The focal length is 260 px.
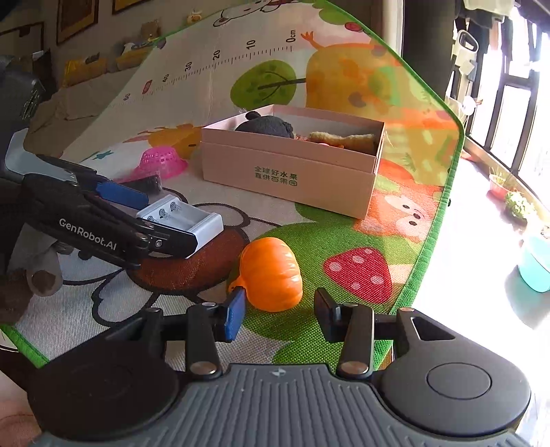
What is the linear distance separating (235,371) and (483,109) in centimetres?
365.7

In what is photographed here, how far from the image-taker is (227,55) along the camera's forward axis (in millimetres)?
529

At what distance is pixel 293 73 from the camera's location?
0.480 meters

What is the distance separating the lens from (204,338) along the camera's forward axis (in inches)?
2.82

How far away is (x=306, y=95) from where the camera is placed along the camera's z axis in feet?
1.561

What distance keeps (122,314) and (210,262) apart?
0.081 meters

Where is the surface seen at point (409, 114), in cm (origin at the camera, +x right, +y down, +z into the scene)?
(25.7, -23.1, 41.8)

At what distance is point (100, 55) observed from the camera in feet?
3.822

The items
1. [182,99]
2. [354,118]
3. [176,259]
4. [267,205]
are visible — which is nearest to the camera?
[176,259]

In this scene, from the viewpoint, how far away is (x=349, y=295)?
0.174 metres

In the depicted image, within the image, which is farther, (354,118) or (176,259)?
(354,118)

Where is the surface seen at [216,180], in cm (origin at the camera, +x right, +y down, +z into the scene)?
(-7.5, -6.2, 29.9)

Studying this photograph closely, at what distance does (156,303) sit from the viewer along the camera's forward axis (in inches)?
6.29

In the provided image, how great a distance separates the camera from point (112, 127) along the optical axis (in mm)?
639

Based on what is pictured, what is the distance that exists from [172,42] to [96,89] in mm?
1053

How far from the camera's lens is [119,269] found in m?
0.183

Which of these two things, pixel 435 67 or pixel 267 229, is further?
pixel 435 67

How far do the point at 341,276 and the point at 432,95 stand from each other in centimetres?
47.2

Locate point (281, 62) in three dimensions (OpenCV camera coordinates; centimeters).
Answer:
(0.5, -38.1, 48.6)

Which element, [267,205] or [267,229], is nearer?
[267,229]

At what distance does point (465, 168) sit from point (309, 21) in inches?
96.61

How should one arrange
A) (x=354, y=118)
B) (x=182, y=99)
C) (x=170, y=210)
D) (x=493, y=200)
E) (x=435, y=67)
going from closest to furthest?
1. (x=170, y=210)
2. (x=354, y=118)
3. (x=182, y=99)
4. (x=435, y=67)
5. (x=493, y=200)

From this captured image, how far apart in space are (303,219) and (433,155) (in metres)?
0.301
